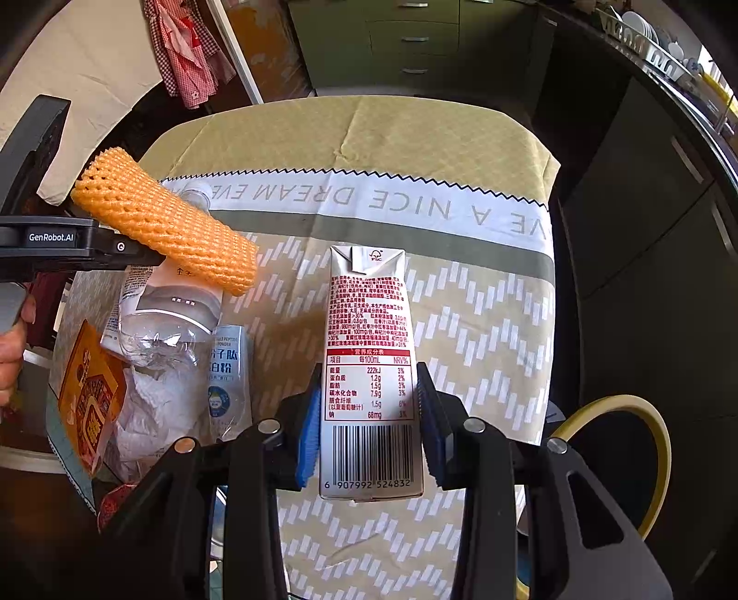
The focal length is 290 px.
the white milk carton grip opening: 3.5 cm
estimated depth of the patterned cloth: 17.3 cm
